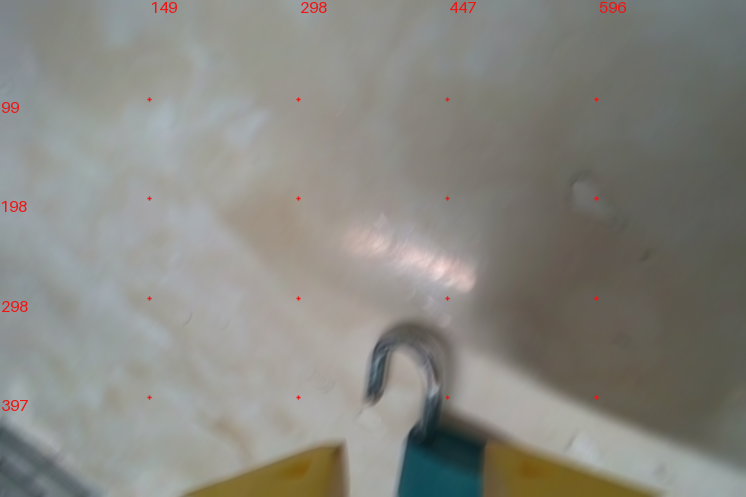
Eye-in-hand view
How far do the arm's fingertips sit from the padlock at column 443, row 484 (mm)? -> About 27 mm
